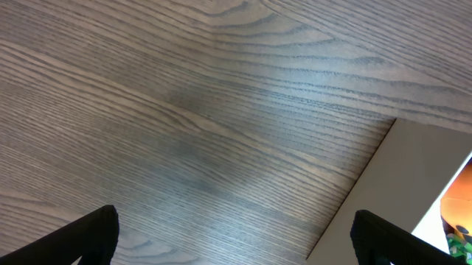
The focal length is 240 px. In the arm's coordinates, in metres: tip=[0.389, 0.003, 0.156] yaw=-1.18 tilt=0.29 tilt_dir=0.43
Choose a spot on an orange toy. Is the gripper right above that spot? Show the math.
Orange toy: at (456, 199)
Where the gripper would land: (238, 139)
Error right in the picture ≈ 0.193 m
Error up in the picture ≈ -0.042 m
Picture right, in the arm's axes = (cos(yaw), sin(yaw)) = (cos(-1.18), sin(-1.18)) = (0.381, -0.925)
Picture up, in the arm's axes = (-sin(yaw), cos(yaw)) = (0.925, 0.381)
Move = error right · picture right + error up · picture up = 0.193 · (0.381, -0.925) + (-0.042) · (0.925, 0.381) = (0.035, -0.195) m
Goal = tip + move = (0.389, 0.003) + (0.035, -0.195) = (0.424, -0.192) m
Length of the move = √(0.035² + (-0.195)²) = 0.198 m
Lined up (within 0.02 m)? 0.198 ≥ 0.02, so no
